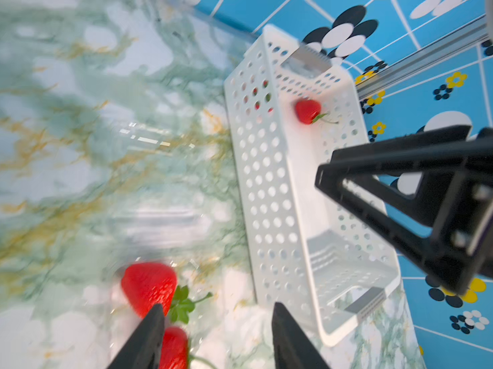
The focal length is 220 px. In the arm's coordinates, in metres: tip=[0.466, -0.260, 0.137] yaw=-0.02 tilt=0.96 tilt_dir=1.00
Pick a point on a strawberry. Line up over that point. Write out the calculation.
Strawberry: pixel (148, 282)
Where the gripper would land: (135, 292)
Error right in the picture ≈ 0.008 m
Error up in the picture ≈ 0.006 m
Picture right, in the arm's axes = (cos(yaw), sin(yaw)) = (cos(-0.02), sin(-0.02)) = (1.000, -0.020)
Picture up, in the arm's axes = (-sin(yaw), cos(yaw)) = (0.020, 1.000)
Move = error right · picture right + error up · picture up = 0.008 · (1.000, -0.020) + 0.006 · (0.020, 1.000) = (0.008, 0.006) m
Goal = tip + move = (0.466, -0.260) + (0.008, 0.006) = (0.474, -0.254) m
Length of the move = √(0.008² + 0.006²) = 0.010 m
Lined up to begin with (within 0.02 m)? 0.010 < 0.02, so yes
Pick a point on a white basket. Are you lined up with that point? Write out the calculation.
White basket: pixel (300, 230)
Where the gripper would land: (135, 292)
Error right in the picture ≈ 0.118 m
Error up in the picture ≈ 0.046 m
Picture right, in the arm's axes = (cos(yaw), sin(yaw)) = (cos(-0.02), sin(-0.02)) = (1.000, -0.020)
Picture up, in the arm's axes = (-sin(yaw), cos(yaw)) = (0.020, 1.000)
Move = error right · picture right + error up · picture up = 0.118 · (1.000, -0.020) + 0.046 · (0.020, 1.000) = (0.119, 0.044) m
Goal = tip + move = (0.466, -0.260) + (0.119, 0.044) = (0.585, -0.216) m
Length of the move = √(0.119² + 0.044²) = 0.127 m
Lined up (within 0.02 m)? 0.127 ≥ 0.02, so no
